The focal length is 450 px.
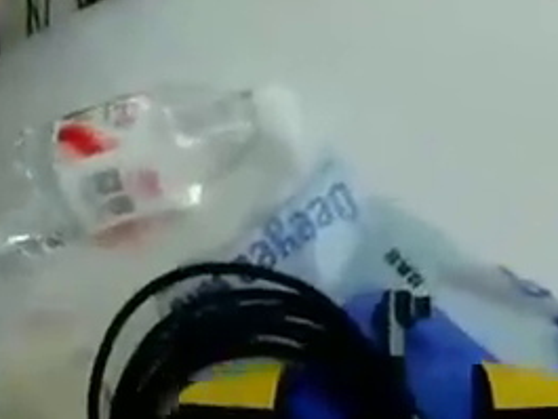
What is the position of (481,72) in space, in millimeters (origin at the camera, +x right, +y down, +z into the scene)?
(130, -89, 259)

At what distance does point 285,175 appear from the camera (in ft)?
0.741

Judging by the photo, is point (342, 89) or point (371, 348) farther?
point (342, 89)

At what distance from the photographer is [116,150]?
0.600 ft

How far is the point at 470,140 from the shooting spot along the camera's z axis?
22.1cm

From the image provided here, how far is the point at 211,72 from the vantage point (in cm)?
30.5

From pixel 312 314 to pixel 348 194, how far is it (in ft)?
0.180

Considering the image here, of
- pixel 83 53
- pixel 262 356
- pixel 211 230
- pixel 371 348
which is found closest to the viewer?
pixel 371 348

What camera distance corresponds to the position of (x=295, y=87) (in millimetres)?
276

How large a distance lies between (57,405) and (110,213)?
0.301 feet

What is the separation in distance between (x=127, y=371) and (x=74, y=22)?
419 millimetres

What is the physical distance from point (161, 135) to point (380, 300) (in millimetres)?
112

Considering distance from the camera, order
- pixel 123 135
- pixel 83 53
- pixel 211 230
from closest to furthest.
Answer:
1. pixel 123 135
2. pixel 211 230
3. pixel 83 53

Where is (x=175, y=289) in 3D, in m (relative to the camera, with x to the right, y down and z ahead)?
(-0.045, 0.035, 0.189)

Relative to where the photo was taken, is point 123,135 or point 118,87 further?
point 118,87

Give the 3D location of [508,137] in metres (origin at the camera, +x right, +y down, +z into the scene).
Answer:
(0.123, -0.038, 0.216)

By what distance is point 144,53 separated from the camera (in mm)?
343

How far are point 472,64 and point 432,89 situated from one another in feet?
0.140

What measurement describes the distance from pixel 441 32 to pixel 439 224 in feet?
0.599

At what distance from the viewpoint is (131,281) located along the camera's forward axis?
7.85 inches

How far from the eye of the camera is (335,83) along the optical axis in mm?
273

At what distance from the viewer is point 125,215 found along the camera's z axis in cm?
20.4

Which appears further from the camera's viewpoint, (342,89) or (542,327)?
(342,89)
